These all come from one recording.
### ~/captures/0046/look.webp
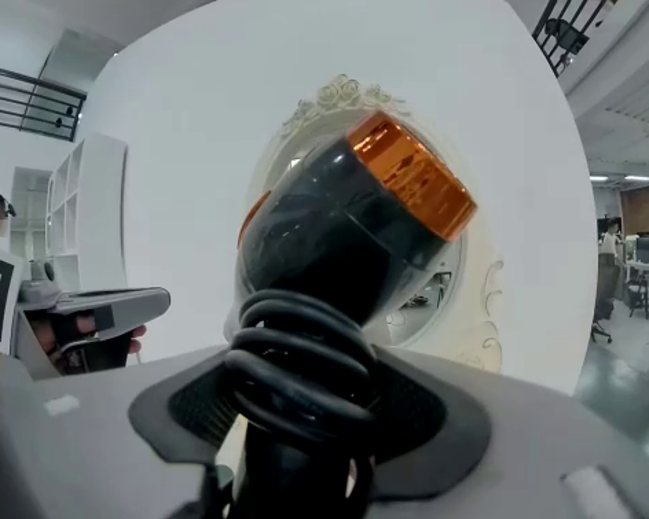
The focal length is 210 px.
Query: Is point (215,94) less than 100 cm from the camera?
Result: Yep.
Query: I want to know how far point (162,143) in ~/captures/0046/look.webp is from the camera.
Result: Around 66.1 cm.
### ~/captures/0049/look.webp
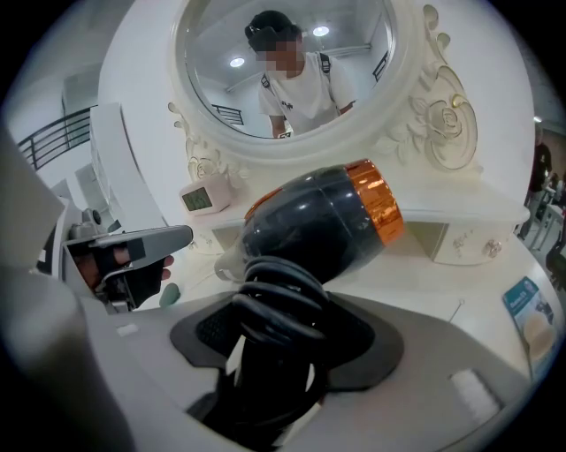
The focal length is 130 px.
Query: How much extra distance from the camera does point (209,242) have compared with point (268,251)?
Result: Around 18.6 cm.
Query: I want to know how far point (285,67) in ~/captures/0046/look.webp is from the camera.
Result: Around 43.5 cm.
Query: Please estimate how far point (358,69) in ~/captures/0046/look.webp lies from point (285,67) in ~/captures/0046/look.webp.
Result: Around 20.9 cm.
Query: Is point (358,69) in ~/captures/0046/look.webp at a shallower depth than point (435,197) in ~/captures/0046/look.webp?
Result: Nope.
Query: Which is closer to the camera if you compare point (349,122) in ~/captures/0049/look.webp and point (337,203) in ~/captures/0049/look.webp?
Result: Point (337,203) in ~/captures/0049/look.webp.
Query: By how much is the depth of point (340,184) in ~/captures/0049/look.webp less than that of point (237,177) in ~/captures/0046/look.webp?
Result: 43.3 cm.
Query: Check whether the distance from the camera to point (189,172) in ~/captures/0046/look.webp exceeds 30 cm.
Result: Yep.
